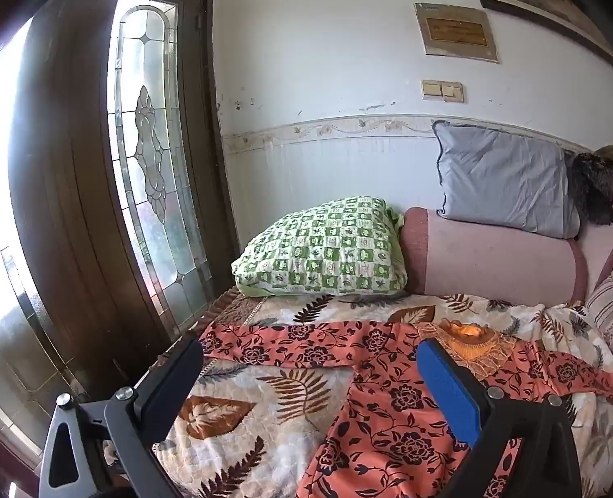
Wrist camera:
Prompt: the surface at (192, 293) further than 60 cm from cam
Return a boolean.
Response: True

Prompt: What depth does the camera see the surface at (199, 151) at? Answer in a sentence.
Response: The surface at (199, 151) lies at roughly 102.7 cm from the camera.

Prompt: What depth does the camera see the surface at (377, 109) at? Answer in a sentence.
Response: The distance between the lens and the surface at (377, 109) is 87.6 cm.

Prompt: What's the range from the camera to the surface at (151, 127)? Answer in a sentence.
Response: Looking through the camera, the surface at (151, 127) is about 77.3 cm away.

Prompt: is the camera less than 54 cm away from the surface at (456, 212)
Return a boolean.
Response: False

